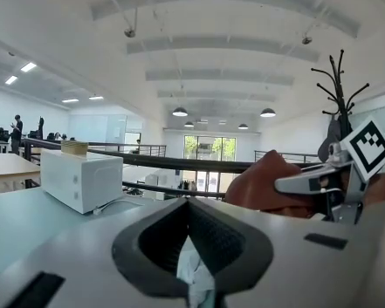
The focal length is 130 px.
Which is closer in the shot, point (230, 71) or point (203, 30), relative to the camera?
point (203, 30)

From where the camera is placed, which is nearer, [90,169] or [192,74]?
[90,169]

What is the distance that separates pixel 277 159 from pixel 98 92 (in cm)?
357.2

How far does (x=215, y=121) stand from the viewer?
20.858 feet

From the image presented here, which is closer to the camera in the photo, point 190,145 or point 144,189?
point 144,189

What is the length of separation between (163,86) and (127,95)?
5.698ft

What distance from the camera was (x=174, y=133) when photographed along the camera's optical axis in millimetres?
6603

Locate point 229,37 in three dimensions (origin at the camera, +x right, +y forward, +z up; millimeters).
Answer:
(939, 2403, 2771)

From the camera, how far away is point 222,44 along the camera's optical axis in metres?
2.575

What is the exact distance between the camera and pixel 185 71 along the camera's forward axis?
12.909ft

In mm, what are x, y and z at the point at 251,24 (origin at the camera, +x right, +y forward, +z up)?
(1352, 1927, 2786)

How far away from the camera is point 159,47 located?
2.667 m

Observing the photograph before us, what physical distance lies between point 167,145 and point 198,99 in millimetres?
2784

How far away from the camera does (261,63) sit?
3.209 meters

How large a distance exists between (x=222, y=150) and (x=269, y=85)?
3566mm

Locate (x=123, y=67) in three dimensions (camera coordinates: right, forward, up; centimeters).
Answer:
(-192.3, 288.5, 234.3)

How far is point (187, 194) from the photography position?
0.913m

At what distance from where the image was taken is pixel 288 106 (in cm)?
471.5

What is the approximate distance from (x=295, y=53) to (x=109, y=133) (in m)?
7.005

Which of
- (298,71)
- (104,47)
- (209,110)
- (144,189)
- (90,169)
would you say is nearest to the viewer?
(90,169)

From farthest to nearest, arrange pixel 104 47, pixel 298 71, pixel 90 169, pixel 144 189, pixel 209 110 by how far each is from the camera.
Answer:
pixel 209 110
pixel 298 71
pixel 104 47
pixel 144 189
pixel 90 169

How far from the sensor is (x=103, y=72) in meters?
2.296

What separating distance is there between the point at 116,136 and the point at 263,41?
5950 millimetres
